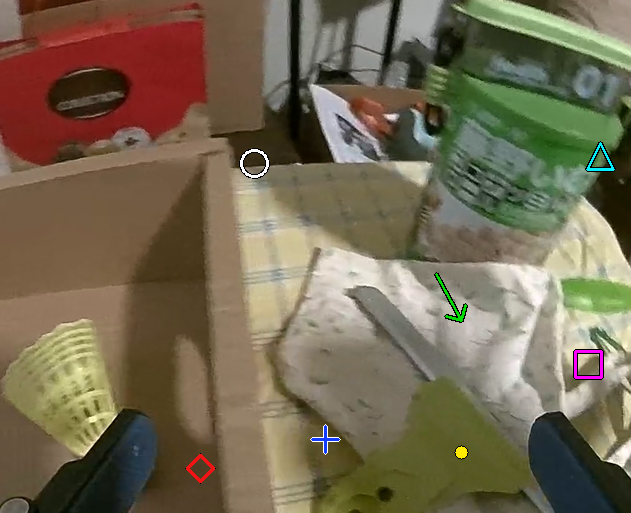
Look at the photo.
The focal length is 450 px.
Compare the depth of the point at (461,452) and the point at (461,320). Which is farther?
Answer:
the point at (461,320)
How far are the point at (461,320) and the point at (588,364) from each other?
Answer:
10.2cm
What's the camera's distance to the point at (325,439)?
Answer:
22.0cm
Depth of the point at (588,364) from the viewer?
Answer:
26.0cm
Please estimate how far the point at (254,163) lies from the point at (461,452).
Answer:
56.8cm
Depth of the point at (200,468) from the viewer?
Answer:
20.0cm
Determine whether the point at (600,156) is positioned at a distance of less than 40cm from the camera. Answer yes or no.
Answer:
yes
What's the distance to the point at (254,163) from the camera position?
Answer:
67.9cm
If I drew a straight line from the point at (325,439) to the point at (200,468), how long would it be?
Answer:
6.7cm
